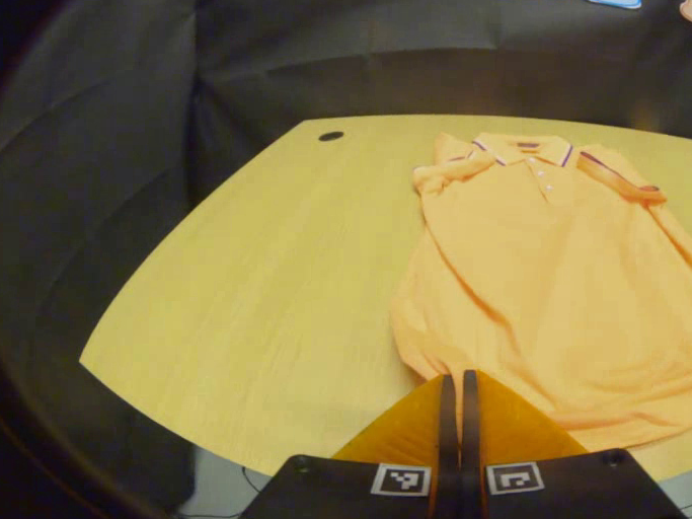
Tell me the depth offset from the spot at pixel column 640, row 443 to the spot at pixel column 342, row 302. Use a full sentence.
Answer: Compared with the spot at pixel column 640, row 443, the spot at pixel column 342, row 302 is farther from the lens by 200 mm.
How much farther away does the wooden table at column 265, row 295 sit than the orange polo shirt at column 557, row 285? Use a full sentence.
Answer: Relative to the orange polo shirt at column 557, row 285, the wooden table at column 265, row 295 is further back by 96 mm.
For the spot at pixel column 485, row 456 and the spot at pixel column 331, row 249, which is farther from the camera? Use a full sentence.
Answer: In terms of distance to the camera, between the spot at pixel column 485, row 456 and the spot at pixel column 331, row 249 the larger belongs to the spot at pixel column 331, row 249.
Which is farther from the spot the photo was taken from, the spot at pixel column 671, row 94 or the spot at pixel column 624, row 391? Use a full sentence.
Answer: Measured from the camera, the farther of the spot at pixel column 671, row 94 and the spot at pixel column 624, row 391 is the spot at pixel column 671, row 94.
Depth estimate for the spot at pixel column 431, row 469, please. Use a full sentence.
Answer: The photo places the spot at pixel column 431, row 469 at a depth of 71 mm.
